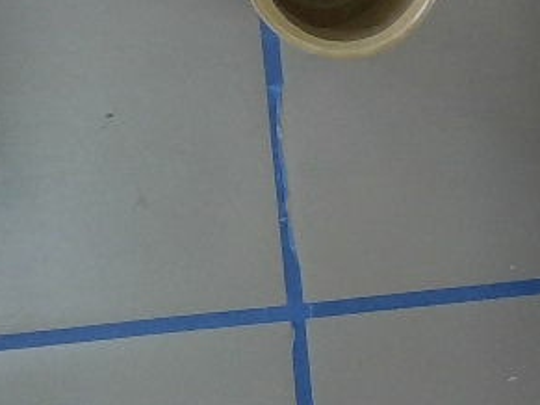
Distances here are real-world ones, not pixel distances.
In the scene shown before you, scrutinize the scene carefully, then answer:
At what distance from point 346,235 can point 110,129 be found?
0.148m

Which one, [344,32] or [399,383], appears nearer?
[344,32]

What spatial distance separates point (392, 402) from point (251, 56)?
0.753 ft

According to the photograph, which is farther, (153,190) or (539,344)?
(539,344)

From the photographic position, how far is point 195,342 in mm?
525

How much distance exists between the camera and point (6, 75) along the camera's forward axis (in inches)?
18.56

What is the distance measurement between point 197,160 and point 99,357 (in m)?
0.135

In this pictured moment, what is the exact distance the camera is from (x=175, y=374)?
0.532 metres

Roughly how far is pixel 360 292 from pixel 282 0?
0.180 metres

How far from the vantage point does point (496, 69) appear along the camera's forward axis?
0.474 m

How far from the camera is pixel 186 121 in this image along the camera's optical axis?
48.1 centimetres

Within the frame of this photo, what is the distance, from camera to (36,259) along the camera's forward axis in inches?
19.94

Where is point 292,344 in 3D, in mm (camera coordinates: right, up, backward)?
(13, -84, -527)

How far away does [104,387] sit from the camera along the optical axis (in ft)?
1.751

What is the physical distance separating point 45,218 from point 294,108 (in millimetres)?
155

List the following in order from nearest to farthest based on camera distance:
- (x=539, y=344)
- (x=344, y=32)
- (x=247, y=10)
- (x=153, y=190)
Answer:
(x=344, y=32) < (x=247, y=10) < (x=153, y=190) < (x=539, y=344)

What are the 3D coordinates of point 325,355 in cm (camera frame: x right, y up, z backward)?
(3.4, -9.1, -53.0)

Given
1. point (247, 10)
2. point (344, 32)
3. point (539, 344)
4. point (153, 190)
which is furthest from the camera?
point (539, 344)

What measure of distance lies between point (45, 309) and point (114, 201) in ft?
0.257

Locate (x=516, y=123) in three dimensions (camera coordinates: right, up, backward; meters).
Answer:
(0.140, 0.045, -0.484)

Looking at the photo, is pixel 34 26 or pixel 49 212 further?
pixel 49 212

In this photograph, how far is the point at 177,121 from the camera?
1.578 ft

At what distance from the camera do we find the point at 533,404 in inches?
21.37
